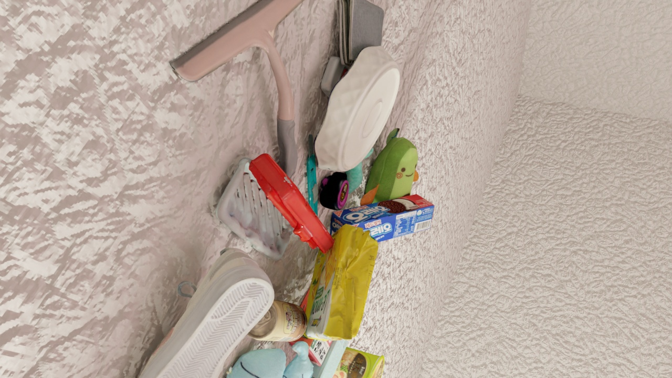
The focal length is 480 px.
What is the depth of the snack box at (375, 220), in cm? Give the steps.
Opposite edges: (330, 232), (434, 210)
Physical size ≈ 20.0 cm
Size in the image = √((434 - 330)² + (232 - 210)²) = 106 px
Distance = focal length · physical size / size in the image = 480 · 20.0 / 106 = 90.6 cm
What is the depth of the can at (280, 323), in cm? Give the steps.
Opposite edges: (250, 331), (305, 331)
Physical size ≈ 8.1 cm
Size in the image = 305 - 250 = 55 px
Distance = focal length · physical size / size in the image = 480 · 8.1 / 55 = 70.7 cm
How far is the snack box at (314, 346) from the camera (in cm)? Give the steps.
Opposite edges: (308, 289), (319, 366)
Physical size ≈ 14.2 cm
Size in the image = √((319 - 308)² + (366 - 289)²) = 78 px
Distance = focal length · physical size / size in the image = 480 · 14.2 / 78 = 87.4 cm
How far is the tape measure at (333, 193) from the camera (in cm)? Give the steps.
Opposite edges: (334, 172), (334, 210)
Physical size ≈ 6.3 cm
Size in the image = 210 - 172 = 38 px
Distance = focal length · physical size / size in the image = 480 · 6.3 / 38 = 79.6 cm
